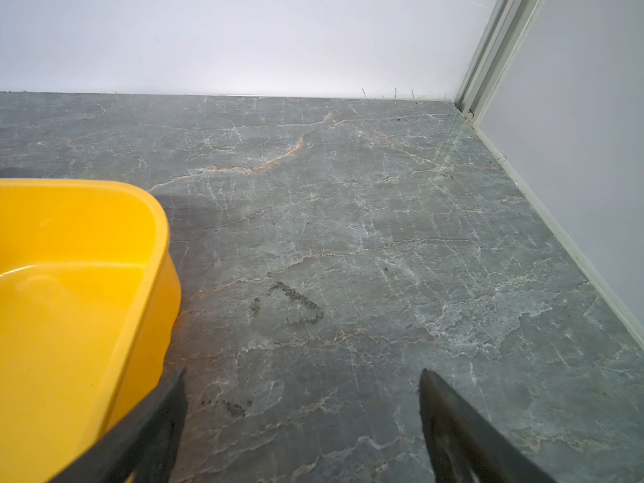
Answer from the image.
Can you tell how far the spot at (x=493, y=17) is from the camera? 0.358 meters
What depth would a depth sensor at the camera report for the spot at (x=331, y=188)? 0.262 meters
Estimate how far the spot at (x=117, y=456) lies from the spot at (x=361, y=235) in the physical scene. 0.195 meters
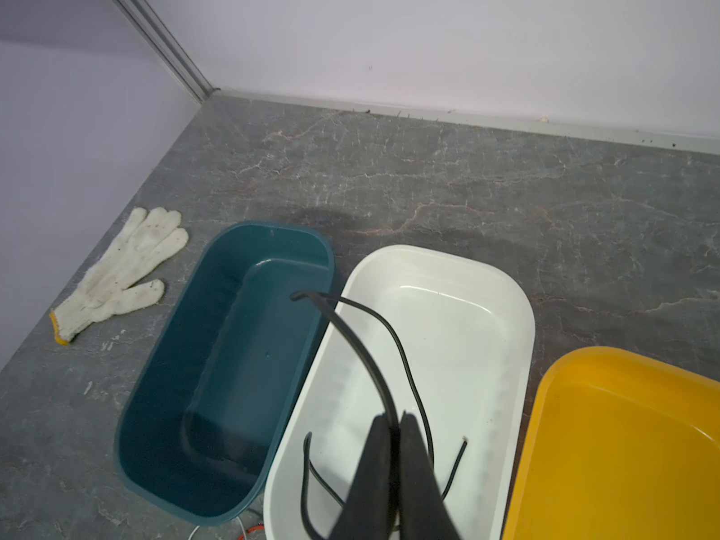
Can you tell how far the spot at (x=484, y=113) is from the camera? 0.399 meters
What depth would a depth sensor at the camera report for the spot at (x=351, y=454)? 0.287 meters
Estimate how far the spot at (x=168, y=258) lies from the spot at (x=484, y=113) in the physical scene. 0.490 meters
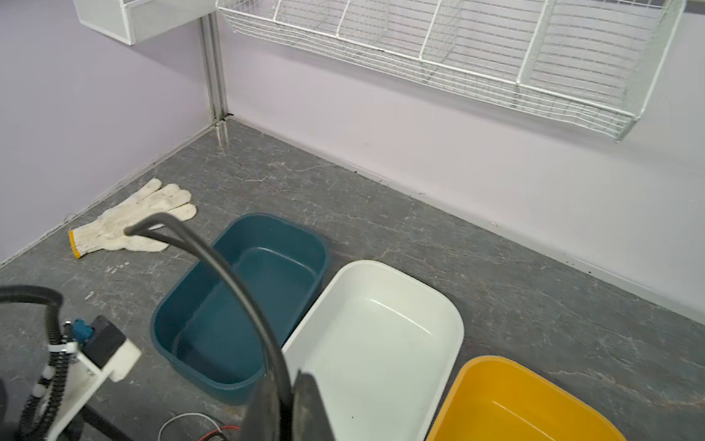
Can you tell how far the spot at (x=695, y=27) is from the camera? 0.510 meters
What depth would a depth sensor at the camera report for the spot at (x=665, y=137)? 0.591 meters
Estimate how far the spot at (x=82, y=131) lies from the spot at (x=695, y=27) in the physical scene. 0.902 meters
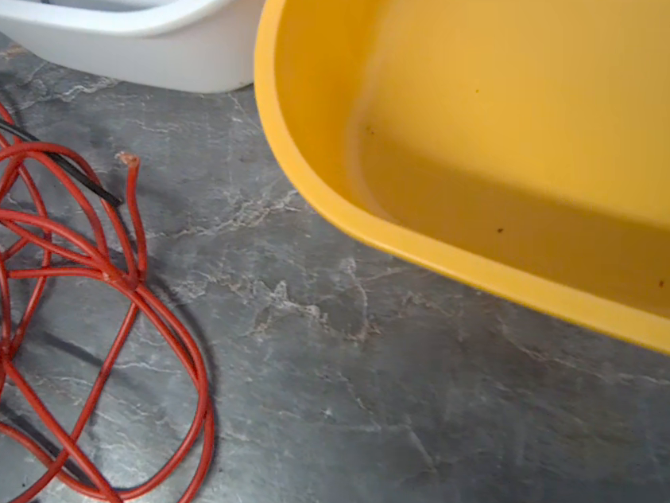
Can you tell how far the spot at (x=327, y=294) is from the camera? 0.187 meters
What depth would a depth sensor at the camera report for the spot at (x=524, y=327)? 0.175 meters
Estimate how far the spot at (x=110, y=435) lies from the spot at (x=290, y=255) in the physical scene. 0.091 meters
